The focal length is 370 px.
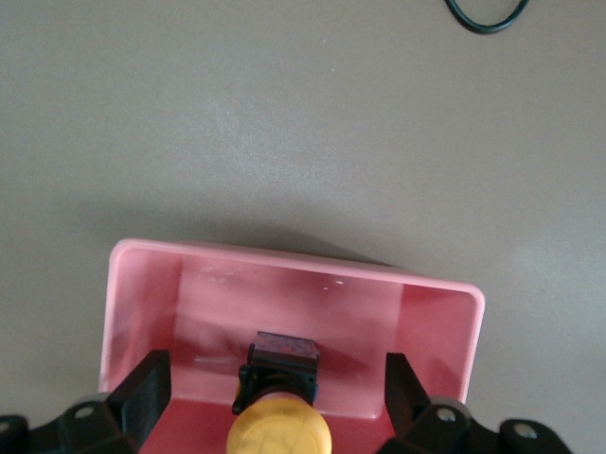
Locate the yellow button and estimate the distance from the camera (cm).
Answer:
[278, 429], 12.9 cm

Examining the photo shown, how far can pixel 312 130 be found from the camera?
0.204 metres

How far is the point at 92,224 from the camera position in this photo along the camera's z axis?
20.0cm

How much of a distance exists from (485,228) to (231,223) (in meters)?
0.147

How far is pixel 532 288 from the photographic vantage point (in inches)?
8.63

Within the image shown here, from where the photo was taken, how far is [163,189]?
0.201m

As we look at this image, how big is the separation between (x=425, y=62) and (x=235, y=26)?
0.107m

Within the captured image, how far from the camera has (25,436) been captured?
0.100 metres

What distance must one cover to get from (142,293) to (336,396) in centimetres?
12.8

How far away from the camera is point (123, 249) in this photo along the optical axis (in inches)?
5.12

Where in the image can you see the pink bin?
(284, 257)

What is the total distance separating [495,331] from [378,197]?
10.9cm

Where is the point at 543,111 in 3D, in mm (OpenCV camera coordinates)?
(139, -68, 211)

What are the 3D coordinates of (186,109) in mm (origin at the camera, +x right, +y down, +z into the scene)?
(-65, -65, 198)

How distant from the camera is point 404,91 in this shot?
205 millimetres

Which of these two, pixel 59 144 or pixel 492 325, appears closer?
pixel 59 144

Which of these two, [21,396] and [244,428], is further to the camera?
[21,396]

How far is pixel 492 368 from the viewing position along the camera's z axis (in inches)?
8.72

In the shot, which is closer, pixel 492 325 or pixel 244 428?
pixel 244 428
